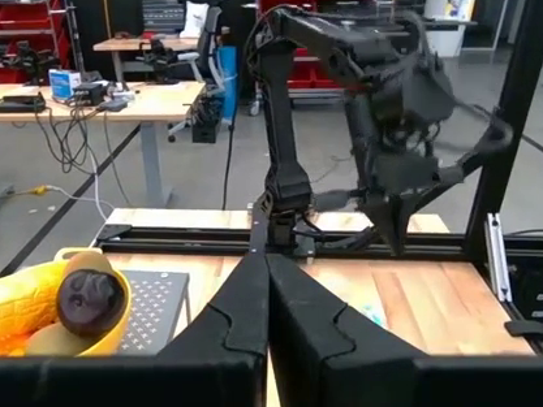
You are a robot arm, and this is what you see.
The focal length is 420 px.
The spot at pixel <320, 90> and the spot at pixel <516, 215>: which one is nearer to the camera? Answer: the spot at pixel <516, 215>
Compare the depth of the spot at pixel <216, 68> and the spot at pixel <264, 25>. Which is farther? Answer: the spot at pixel <216, 68>
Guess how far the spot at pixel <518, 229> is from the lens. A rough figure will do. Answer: roughly 9 feet
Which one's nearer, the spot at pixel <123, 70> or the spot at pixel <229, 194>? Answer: the spot at pixel <229, 194>
